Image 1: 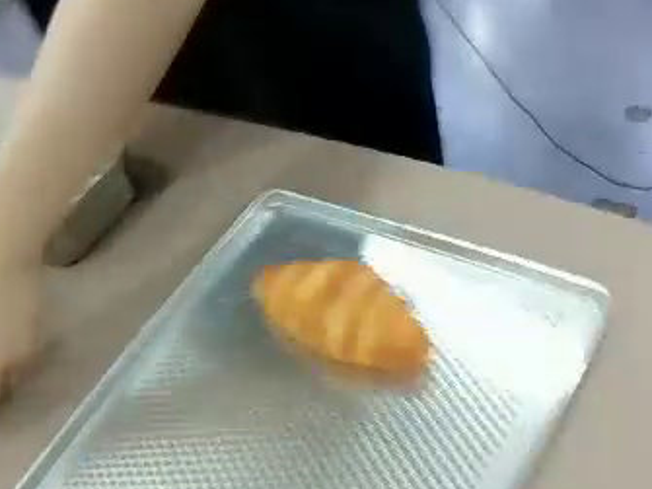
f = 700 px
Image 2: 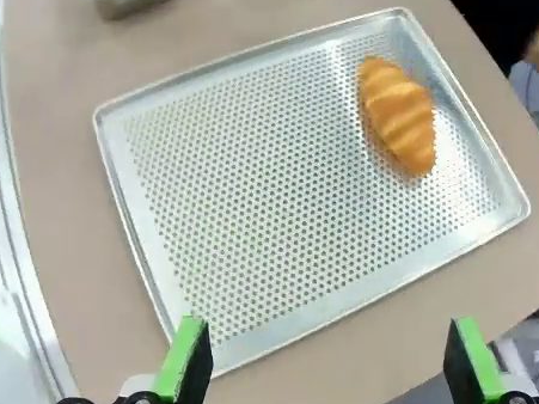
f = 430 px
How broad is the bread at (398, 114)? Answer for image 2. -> Approximately 2.8 in.
